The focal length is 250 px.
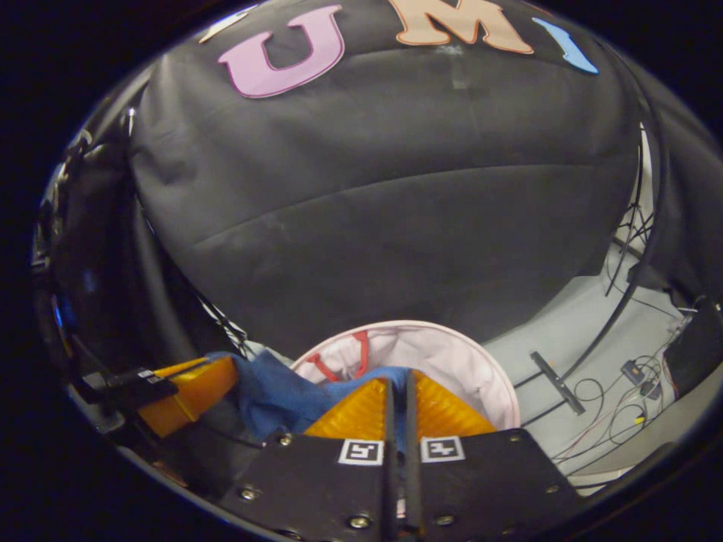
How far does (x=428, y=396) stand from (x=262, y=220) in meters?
0.507

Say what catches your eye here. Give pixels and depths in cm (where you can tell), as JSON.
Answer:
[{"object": "thin black pole", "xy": [648, 250]}, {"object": "blue garment", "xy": [277, 395]}, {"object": "hamper", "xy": [454, 354]}, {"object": "black cloth wall", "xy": [394, 188], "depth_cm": 44.4}]

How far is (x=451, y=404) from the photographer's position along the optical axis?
0.310ft

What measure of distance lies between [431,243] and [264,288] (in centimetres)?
43.7

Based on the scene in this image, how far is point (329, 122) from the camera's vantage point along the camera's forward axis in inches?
14.70

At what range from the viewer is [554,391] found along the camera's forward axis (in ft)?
2.229

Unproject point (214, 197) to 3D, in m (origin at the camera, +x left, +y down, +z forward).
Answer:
(0.356, -0.195, 0.469)

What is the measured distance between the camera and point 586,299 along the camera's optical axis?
0.842m

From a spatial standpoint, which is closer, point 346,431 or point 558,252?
point 346,431

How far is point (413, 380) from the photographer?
12.0 centimetres

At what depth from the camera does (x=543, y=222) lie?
0.467m

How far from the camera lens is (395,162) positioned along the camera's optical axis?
0.413 meters

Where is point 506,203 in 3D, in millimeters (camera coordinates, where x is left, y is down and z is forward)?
(-316, -175, 443)

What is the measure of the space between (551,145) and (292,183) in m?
0.582

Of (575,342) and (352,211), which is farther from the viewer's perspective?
(575,342)

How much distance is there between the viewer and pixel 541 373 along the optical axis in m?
0.760

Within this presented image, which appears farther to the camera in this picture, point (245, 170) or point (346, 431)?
point (245, 170)

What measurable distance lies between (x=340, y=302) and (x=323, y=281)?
8.5 cm
